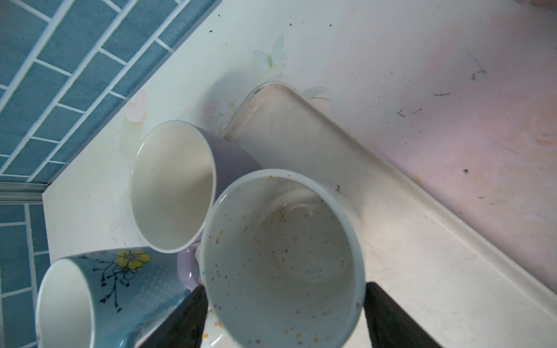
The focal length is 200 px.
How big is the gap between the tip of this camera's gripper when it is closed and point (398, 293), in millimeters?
118

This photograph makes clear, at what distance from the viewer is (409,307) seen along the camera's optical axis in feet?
0.504

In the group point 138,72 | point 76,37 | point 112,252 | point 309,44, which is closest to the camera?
point 112,252

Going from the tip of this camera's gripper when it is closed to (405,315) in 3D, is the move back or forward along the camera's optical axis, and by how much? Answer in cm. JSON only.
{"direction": "back", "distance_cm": 2.4}

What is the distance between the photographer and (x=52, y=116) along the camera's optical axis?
0.337 metres

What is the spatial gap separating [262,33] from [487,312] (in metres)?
0.316

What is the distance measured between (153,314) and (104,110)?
383 mm

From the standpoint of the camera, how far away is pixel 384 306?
77 millimetres

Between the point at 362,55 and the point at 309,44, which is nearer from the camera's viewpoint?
the point at 362,55

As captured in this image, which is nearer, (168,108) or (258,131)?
(258,131)

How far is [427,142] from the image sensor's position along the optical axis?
15.9cm

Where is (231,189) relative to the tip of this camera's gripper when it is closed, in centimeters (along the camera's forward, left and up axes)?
(1.4, 2.8, 4.6)

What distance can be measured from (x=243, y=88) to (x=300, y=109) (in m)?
0.083

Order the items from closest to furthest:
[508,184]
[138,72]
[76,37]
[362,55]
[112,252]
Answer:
1. [508,184]
2. [112,252]
3. [362,55]
4. [76,37]
5. [138,72]

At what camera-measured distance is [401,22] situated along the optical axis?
175 mm

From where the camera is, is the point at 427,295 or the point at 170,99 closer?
the point at 427,295

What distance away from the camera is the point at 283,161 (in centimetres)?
20.7

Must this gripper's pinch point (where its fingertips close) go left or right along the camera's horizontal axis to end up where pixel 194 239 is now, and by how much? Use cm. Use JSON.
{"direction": "left", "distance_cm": 5.7}

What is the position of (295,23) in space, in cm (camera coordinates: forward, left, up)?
(21.8, -1.6, 16.4)

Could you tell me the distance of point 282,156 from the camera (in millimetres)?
208

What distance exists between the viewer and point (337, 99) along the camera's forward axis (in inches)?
7.52

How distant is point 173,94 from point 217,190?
0.235 meters

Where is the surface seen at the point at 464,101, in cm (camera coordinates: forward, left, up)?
(15.2, -14.3, 5.8)

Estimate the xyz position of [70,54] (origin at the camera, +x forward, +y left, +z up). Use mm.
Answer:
(274, 297, 165)

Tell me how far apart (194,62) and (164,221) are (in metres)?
0.224

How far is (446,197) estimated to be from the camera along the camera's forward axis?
15.1 centimetres

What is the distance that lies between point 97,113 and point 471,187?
55.0 centimetres
